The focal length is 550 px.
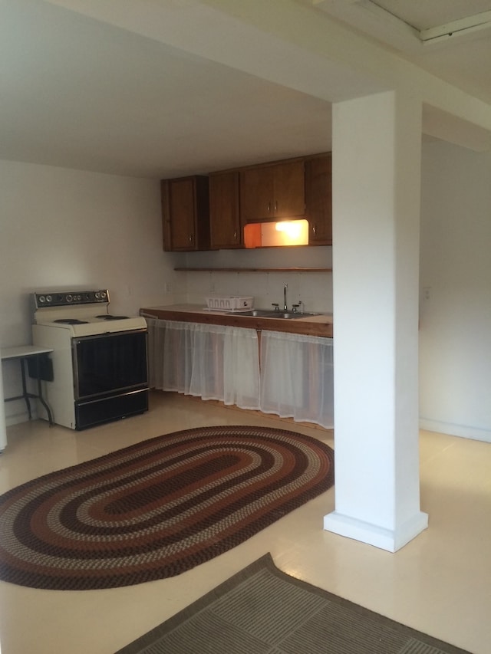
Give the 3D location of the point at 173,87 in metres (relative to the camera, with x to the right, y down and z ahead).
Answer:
(-0.35, -1.19, 2.72)

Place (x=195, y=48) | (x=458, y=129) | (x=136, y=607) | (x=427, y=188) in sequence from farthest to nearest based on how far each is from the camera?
(x=427, y=188)
(x=458, y=129)
(x=136, y=607)
(x=195, y=48)

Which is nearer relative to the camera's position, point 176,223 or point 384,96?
point 384,96

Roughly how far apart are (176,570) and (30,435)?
239 centimetres

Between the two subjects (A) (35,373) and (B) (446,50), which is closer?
(B) (446,50)

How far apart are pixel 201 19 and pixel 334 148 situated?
1.13 m

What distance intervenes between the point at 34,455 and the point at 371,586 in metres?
2.62

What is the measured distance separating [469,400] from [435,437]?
37 cm

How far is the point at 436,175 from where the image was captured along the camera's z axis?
407 centimetres

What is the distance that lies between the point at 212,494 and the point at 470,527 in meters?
1.41

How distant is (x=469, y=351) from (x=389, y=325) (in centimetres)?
188

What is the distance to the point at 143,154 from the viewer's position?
4340 millimetres

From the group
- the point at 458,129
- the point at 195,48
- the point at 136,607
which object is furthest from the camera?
the point at 458,129

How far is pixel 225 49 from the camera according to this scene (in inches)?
70.6

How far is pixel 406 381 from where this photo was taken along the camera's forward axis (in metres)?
2.56

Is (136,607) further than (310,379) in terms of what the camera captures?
No

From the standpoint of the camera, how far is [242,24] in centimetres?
163

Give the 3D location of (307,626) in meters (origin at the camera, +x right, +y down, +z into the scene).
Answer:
(0.23, 1.13, 2.08)

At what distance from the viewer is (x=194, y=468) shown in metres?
3.62

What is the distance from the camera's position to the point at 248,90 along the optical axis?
279 centimetres

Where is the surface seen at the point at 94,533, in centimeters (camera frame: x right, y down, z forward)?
(-77, 106, 282)

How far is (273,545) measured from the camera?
266cm

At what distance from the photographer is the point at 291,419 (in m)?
4.54
